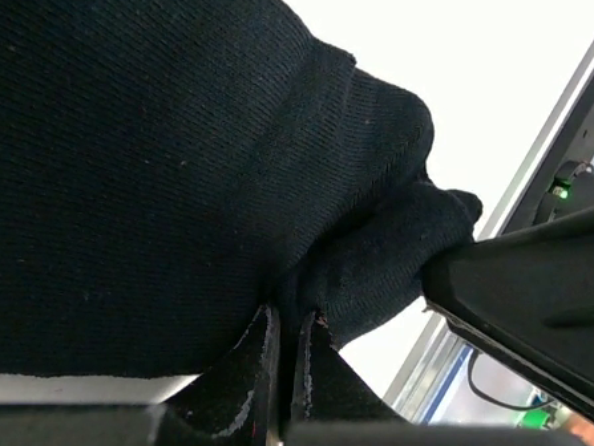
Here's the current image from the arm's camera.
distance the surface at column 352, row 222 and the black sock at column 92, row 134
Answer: 8.1 cm
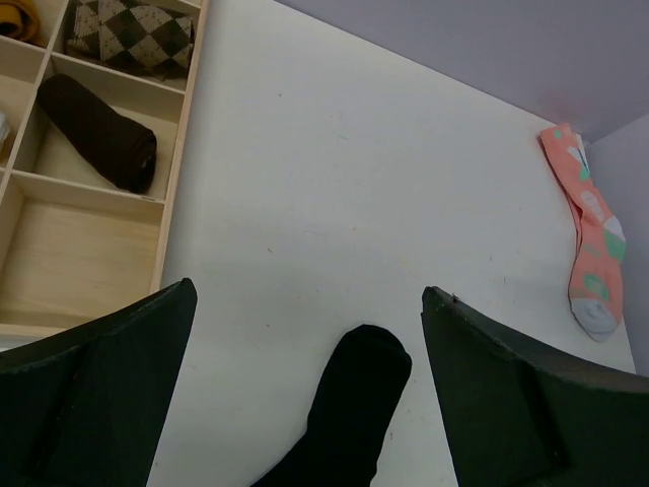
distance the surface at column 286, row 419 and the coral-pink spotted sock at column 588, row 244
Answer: 56.6 cm
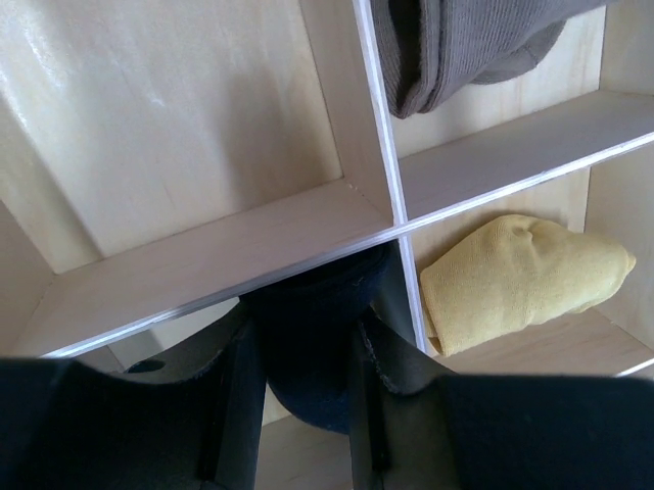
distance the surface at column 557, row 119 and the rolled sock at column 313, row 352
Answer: 11.7 cm
